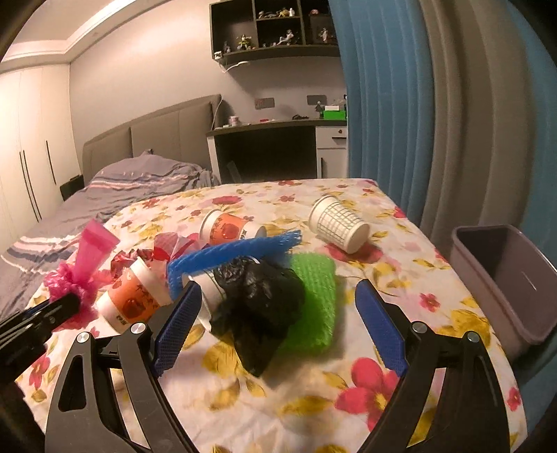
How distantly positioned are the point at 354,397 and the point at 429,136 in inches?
23.18

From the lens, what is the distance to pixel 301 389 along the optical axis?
14.6 cm

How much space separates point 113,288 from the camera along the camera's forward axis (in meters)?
0.186

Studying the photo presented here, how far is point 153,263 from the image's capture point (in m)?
0.223

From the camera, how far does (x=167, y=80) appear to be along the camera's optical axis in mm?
1527

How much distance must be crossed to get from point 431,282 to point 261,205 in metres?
0.379

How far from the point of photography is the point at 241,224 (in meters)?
0.295

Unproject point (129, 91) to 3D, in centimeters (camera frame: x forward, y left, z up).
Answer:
(154.2, 156.2, 145.9)

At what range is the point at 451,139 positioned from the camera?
329mm

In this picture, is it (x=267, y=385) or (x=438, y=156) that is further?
(x=438, y=156)

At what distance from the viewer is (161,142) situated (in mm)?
1577

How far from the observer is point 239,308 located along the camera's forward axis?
0.152 meters

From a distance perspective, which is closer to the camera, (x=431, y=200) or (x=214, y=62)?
(x=431, y=200)

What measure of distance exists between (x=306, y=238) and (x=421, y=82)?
1.703 feet

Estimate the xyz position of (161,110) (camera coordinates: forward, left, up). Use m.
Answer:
(1.623, 1.097, 1.131)

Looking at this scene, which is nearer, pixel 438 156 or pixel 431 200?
pixel 438 156

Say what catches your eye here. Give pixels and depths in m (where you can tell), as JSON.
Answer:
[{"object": "grey bin", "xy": [505, 282]}, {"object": "grid-patterned cup", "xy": [338, 223], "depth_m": 0.296}, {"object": "green mesh sleeve", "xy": [315, 303]}, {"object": "black plastic bag", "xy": [261, 303], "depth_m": 0.153}, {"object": "white cup", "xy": [209, 296], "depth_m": 0.179}, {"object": "orange-printed cup", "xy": [134, 298], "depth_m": 0.187}]

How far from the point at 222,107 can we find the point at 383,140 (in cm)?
145.8
